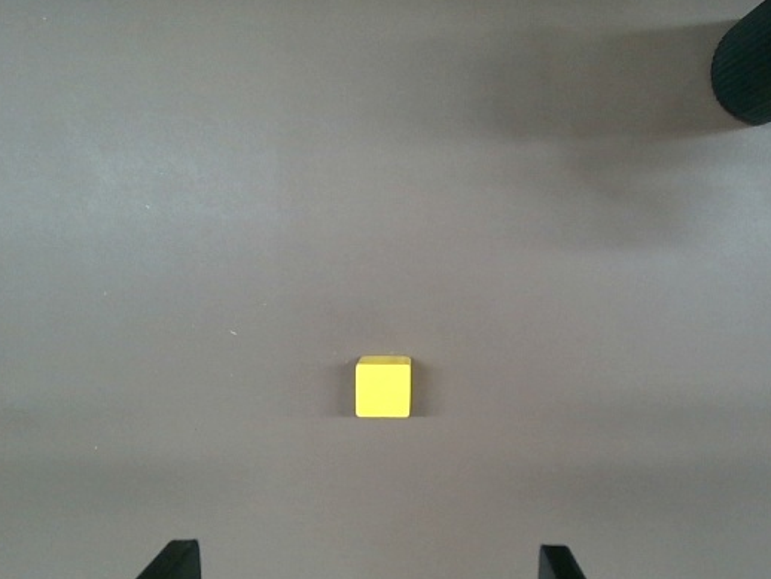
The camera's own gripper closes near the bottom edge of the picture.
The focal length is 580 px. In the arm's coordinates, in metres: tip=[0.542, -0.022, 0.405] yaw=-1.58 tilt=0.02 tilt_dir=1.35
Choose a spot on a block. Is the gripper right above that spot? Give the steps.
Block: at (383, 386)
Going straight down, the gripper lands at: (405, 371)
Gap right in the picture ≈ -0.021 m
Gap up in the picture ≈ -0.013 m
Picture right, in the arm's axes = (cos(yaw), sin(yaw)) = (cos(-1.58), sin(-1.58)) = (-0.009, -1.000)
Picture up, in the arm's axes = (-sin(yaw), cos(yaw)) = (1.000, -0.009)
Move = gap right * picture right + gap up * picture up = -0.021 * (-0.009, -1.000) + (-0.013) * (1.000, -0.009) = (-0.013, 0.021) m
Target = tip + move = (0.542, -0.022) + (-0.013, 0.021) = (0.529, -0.001) m
Length of the move = sqrt((-0.013)^2 + 0.021^2) = 0.025 m
Lined up (within 0.02 m)? 0.025 >= 0.02, so no
